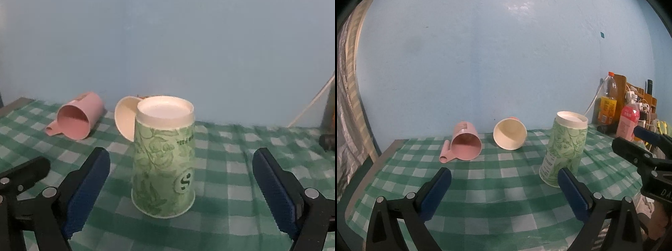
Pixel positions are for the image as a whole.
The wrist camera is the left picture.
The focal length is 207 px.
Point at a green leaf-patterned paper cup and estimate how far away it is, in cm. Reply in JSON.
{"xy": [164, 160], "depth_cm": 19.4}
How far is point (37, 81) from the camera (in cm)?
49.2
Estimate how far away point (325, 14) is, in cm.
36.6
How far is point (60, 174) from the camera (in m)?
0.261
